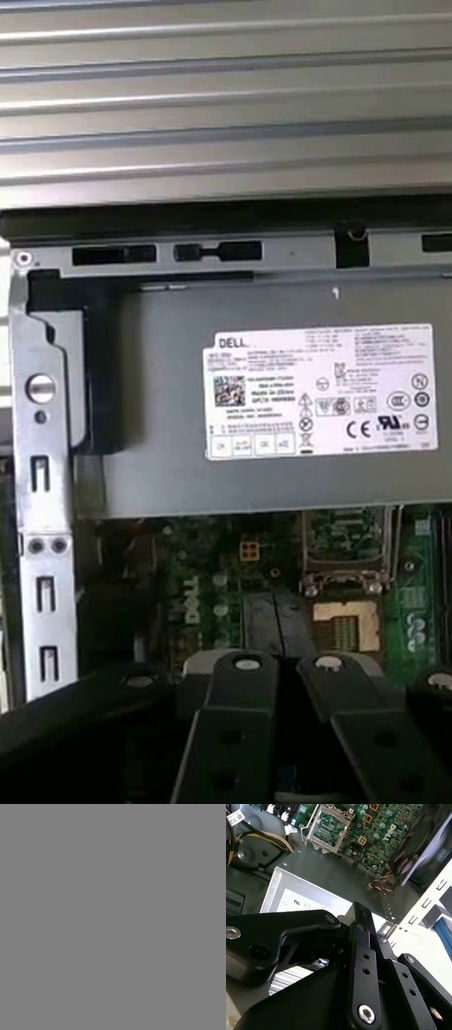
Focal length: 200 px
Weighing the power supply @ (298,902) against the point at (377,824) for camera distance, the nearer is the power supply @ (298,902).
Weighing the point at (325,987) against the point at (281,815) for camera distance, the nearer is the point at (325,987).
Weighing the point at (282,871) against the point at (245,813) for camera distance, the nearer is the point at (282,871).
Weighing the point at (232,920) against the point at (340,845) for camera distance, the nearer is the point at (232,920).
The estimated distance from the point at (282,871) to the power supply @ (298,902) is 3.7 cm.
As the crow flies, the point at (232,920) to the point at (340,845) is 27.4 cm.
